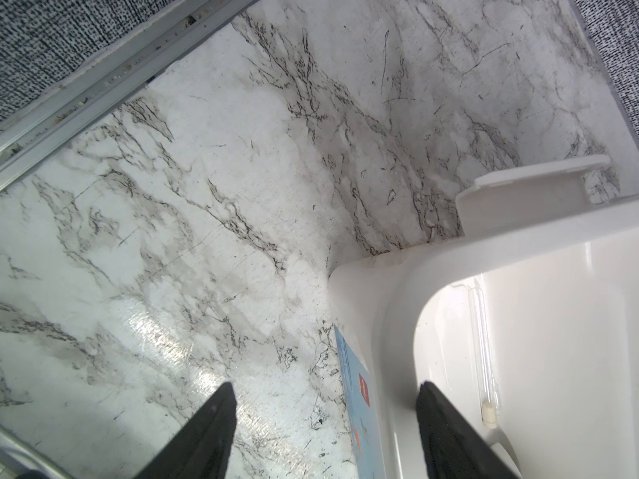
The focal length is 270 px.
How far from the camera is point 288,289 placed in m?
0.26

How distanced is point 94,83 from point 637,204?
36.5 cm

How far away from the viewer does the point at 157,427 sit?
232 mm

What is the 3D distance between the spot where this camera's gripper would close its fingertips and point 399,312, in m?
0.04

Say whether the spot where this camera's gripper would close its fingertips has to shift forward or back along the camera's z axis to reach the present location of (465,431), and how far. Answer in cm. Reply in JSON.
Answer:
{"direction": "back", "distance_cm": 2.5}

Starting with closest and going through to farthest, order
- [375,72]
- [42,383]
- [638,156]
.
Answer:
[42,383] → [375,72] → [638,156]

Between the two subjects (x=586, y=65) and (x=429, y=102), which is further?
(x=586, y=65)

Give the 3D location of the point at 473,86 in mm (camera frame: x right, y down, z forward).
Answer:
(176, -162, 304)

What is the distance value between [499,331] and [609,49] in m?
0.40

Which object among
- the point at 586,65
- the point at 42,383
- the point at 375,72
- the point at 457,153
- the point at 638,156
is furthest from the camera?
the point at 638,156

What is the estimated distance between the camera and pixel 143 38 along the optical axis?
0.760 feet

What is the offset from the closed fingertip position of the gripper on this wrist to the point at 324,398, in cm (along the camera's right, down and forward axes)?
(0.4, 9.9, 17.5)

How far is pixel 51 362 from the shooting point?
213mm

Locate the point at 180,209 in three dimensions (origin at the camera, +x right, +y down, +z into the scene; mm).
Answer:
(-120, -24, 234)

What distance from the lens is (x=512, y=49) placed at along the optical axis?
12.46 inches

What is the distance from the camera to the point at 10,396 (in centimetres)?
20.8

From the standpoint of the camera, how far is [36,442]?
8.33 inches

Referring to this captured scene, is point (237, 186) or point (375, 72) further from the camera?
point (375, 72)

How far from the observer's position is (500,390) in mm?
322

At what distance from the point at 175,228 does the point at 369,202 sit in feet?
0.60

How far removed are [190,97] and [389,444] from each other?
0.879 ft

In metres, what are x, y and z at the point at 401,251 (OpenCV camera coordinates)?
(0.088, 0.013, 0.284)

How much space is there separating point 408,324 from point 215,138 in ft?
0.72

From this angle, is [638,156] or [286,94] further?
[638,156]

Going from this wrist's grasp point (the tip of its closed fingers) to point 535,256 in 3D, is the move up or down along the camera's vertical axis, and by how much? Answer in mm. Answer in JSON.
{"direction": "up", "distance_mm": 46}

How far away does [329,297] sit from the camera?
10.32 inches

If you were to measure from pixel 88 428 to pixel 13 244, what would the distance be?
0.15 metres
